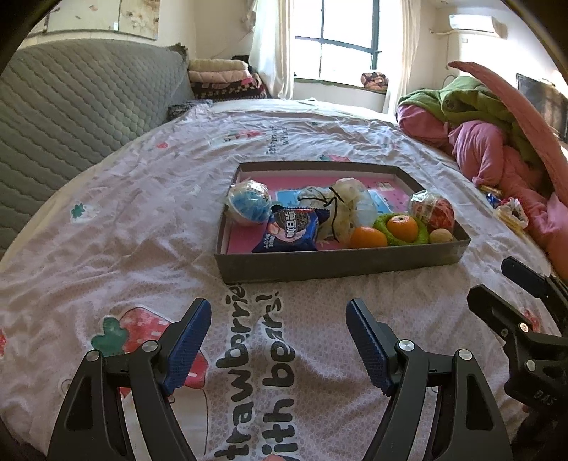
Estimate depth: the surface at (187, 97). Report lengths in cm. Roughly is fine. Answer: approx. 127 cm
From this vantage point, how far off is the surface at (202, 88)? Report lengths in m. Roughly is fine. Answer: approx. 1.40 m
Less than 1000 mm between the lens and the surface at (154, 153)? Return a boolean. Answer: true
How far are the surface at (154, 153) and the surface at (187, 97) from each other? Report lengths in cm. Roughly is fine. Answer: approx. 124 cm
